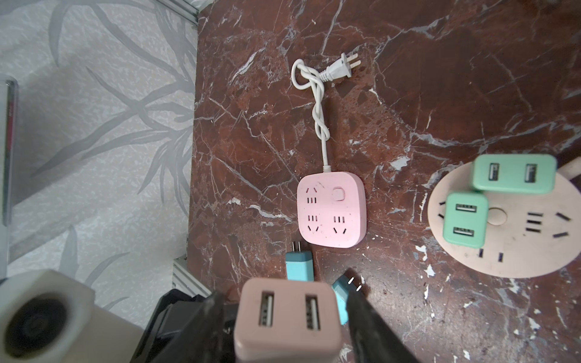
Is the gripper's fingertip position past the pink rounded-square power strip after moving 3.7 inches forward? (Y/N)
N
Where the pink rounded-square power strip seen at column 331, row 209 currently is, that's where the white plug seen at column 339, row 70 should go; what's the move in the camera's left/right, up/down and forward/back directions?
0.5 inches left, 7.2 inches down, 0.0 inches forward
